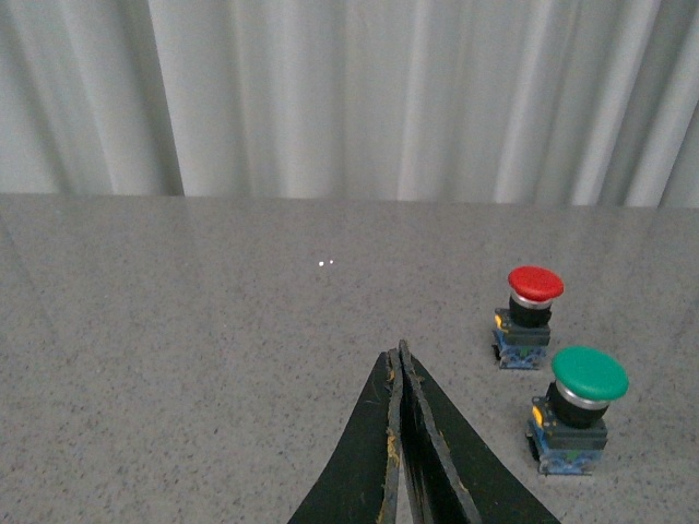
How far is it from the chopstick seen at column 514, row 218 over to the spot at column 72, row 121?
This photo doesn't show any chopstick.

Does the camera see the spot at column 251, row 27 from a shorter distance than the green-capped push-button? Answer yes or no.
No

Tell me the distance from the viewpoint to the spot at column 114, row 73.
56.5 centimeters

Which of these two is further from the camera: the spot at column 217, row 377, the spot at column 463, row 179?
The spot at column 463, row 179

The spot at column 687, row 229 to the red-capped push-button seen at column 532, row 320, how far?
41.5 centimeters

